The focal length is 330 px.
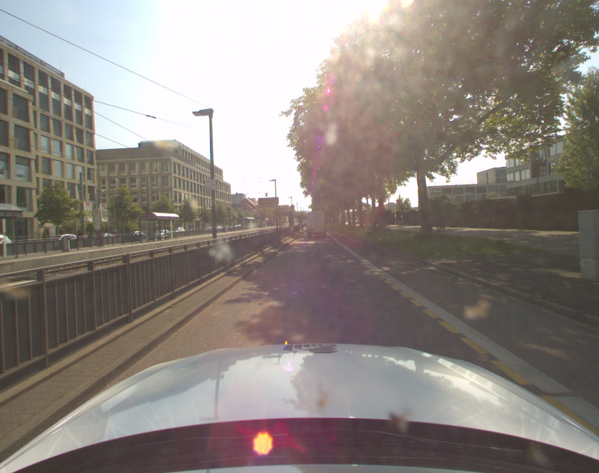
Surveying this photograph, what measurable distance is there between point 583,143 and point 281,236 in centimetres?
3259

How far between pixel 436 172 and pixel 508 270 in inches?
1007

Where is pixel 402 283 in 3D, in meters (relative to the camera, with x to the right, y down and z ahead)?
(2.52, 1.13, 7.90)

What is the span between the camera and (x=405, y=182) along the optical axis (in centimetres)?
5104

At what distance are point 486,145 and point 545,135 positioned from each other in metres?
3.42

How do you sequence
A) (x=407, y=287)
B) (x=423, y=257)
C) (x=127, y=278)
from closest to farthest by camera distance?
(x=127, y=278) < (x=407, y=287) < (x=423, y=257)

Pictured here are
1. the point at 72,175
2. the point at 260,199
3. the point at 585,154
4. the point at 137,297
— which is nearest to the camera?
the point at 137,297

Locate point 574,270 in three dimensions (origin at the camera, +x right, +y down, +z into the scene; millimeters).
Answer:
(6691, 813, 7827)

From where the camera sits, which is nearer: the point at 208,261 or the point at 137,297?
the point at 137,297

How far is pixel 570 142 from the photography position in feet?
99.8

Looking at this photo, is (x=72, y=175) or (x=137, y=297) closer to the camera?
(x=137, y=297)

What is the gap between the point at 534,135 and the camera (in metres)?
23.1

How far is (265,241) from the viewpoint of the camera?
17.4 meters

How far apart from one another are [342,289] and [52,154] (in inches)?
2746

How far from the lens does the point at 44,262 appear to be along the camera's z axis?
16317 mm

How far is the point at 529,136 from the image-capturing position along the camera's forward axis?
21.3 meters

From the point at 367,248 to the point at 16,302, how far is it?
14930 millimetres

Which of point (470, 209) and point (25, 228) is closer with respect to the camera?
point (470, 209)

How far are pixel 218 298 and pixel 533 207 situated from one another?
24618 millimetres

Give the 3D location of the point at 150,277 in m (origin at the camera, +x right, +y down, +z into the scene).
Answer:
(-2.39, 0.64, 5.29)

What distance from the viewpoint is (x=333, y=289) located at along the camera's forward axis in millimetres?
7250

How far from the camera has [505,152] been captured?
24054 mm

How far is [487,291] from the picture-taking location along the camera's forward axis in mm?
6912
